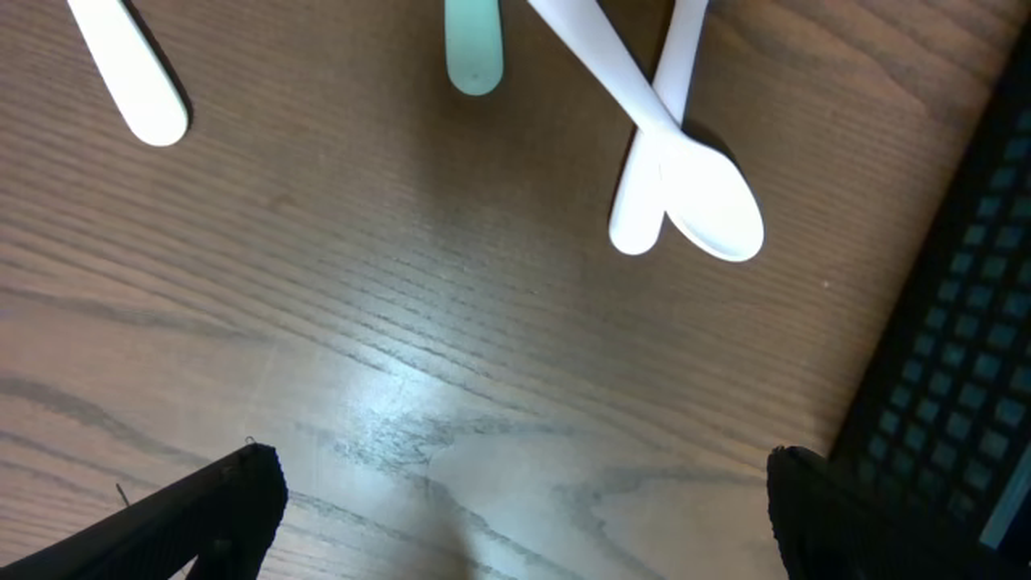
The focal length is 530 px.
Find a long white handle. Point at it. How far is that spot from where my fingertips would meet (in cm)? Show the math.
Where the fingertips would meet: at (513, 475), depth ≈ 9.5 cm
Long white handle: at (137, 81), depth ≈ 20.0 cm
Forward = object depth − fingertip depth = 20.0 − 9.5 = 10.5 cm
Right of the fingertips ≈ -14.7 cm
Down from the fingertips ≈ -11.5 cm
Straight-line distance = √(forward² + right² + down²) = √(10.5² + (-14.7)² + (-11.5)²) = 21.4 cm
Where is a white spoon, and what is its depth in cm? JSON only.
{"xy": [711, 207], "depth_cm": 21.7}
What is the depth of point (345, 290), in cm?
22.4
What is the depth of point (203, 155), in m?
0.210
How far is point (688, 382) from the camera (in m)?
0.242
